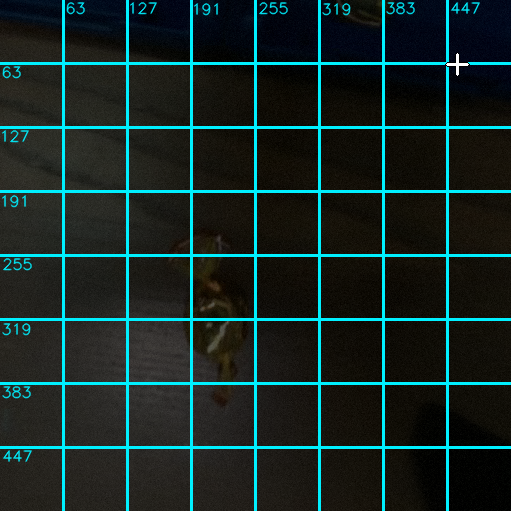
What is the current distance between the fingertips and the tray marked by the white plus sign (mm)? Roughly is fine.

113 mm

